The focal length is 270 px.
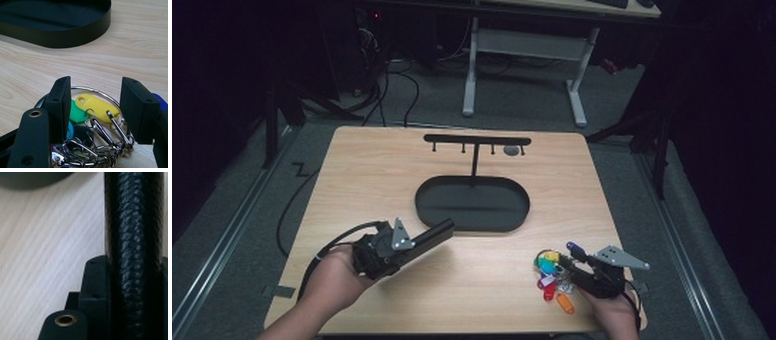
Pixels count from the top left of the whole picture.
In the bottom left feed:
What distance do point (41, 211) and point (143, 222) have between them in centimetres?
16.1

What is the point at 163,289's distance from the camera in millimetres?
90

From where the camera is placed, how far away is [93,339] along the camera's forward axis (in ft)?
0.26

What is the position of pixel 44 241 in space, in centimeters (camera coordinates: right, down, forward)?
(-3.3, -1.2, 23.1)

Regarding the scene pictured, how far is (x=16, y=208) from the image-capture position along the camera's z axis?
0.24m

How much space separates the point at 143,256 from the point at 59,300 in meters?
0.14

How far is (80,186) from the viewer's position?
9.07 inches

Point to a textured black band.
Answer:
[133,193]

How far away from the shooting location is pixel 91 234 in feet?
0.72

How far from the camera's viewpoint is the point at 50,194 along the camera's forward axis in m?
0.24

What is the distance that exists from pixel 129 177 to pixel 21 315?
0.17 meters

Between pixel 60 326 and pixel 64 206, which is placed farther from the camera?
pixel 64 206

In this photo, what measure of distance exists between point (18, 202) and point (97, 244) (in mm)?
85

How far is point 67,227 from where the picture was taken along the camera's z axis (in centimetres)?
22.7

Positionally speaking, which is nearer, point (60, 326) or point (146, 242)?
point (60, 326)

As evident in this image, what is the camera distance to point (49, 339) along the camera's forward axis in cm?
6.3

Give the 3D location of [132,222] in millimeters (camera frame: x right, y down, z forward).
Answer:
(16, -11, 89)

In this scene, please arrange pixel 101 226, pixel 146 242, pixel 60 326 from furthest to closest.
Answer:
1. pixel 101 226
2. pixel 146 242
3. pixel 60 326
